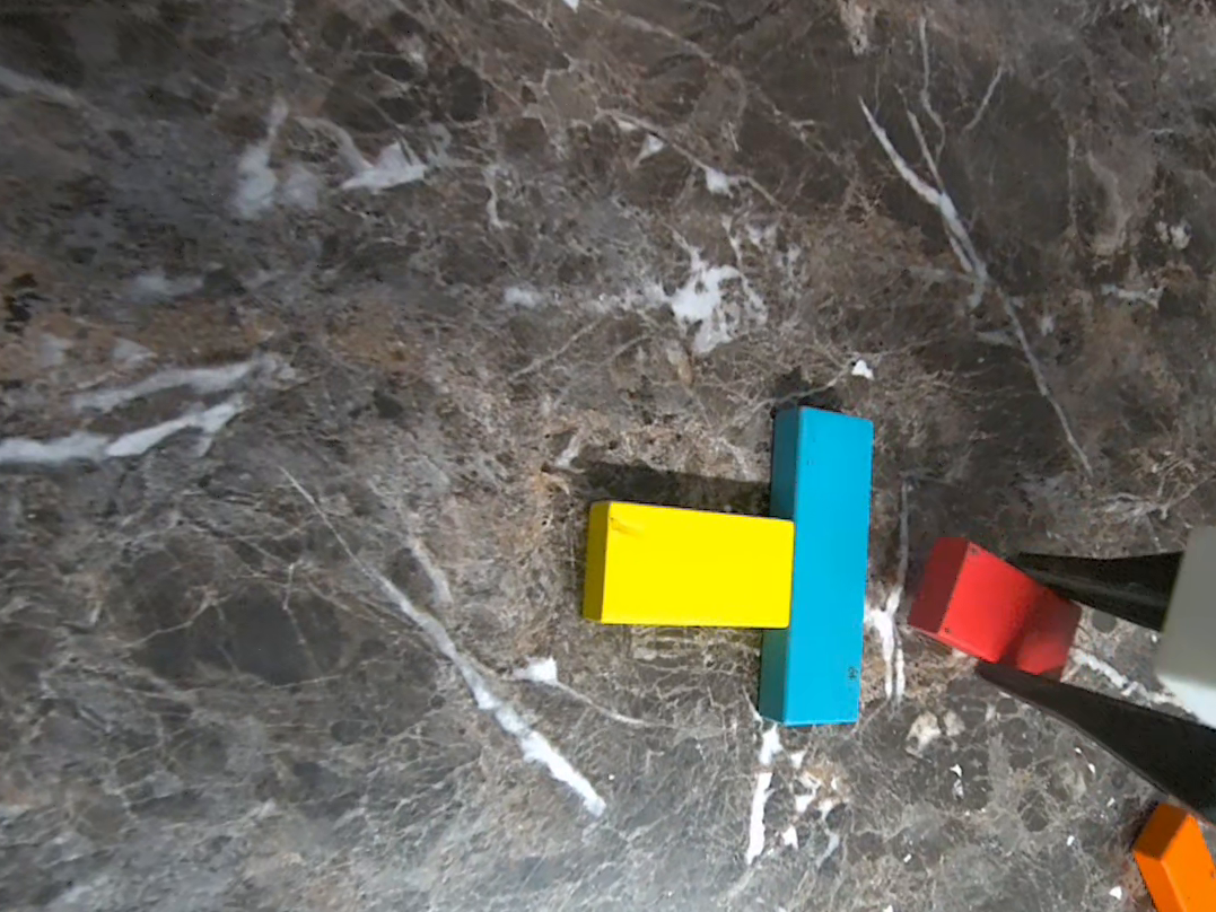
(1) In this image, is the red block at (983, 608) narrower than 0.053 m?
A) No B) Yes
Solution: B) Yes
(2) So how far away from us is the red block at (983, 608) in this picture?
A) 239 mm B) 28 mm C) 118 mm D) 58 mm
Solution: A) 239 mm
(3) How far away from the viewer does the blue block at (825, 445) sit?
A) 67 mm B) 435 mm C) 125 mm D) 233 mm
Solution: D) 233 mm
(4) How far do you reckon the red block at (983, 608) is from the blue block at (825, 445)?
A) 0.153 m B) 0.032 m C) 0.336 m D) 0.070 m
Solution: D) 0.070 m
